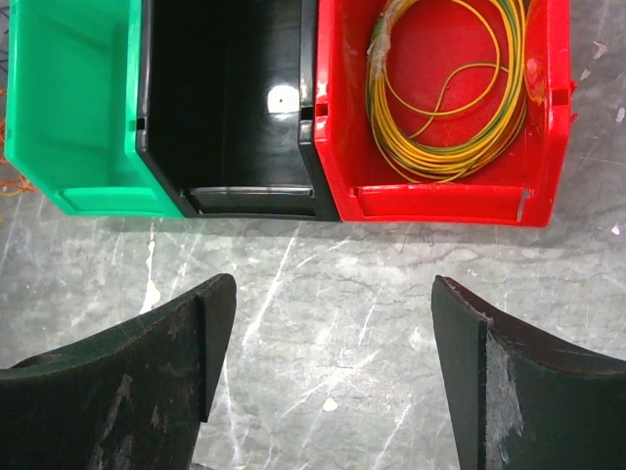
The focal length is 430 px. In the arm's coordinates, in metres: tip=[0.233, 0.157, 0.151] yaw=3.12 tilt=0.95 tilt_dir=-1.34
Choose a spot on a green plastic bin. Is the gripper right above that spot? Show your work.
Green plastic bin: pixel (74, 36)
Where the gripper would land: (413, 269)
Error right in the picture ≈ -0.260 m
Error up in the picture ≈ 0.182 m
Picture right, in the arm's axes = (cos(yaw), sin(yaw)) = (cos(3.12), sin(3.12)) = (-1.000, 0.022)
Picture up, in the arm's axes = (-sin(yaw), cos(yaw)) = (-0.022, -1.000)
Move = error right * picture right + error up * picture up = -0.260 * (-1.000, 0.022) + 0.182 * (-0.022, -1.000) = (0.256, -0.188) m
Target = tip + move = (0.233, 0.157) + (0.256, -0.188) = (0.489, -0.031) m
Distance to move = sqrt(0.256^2 + (-0.188)^2) = 0.318 m
Lined up (within 0.02 m)? 0.318 >= 0.02, so no
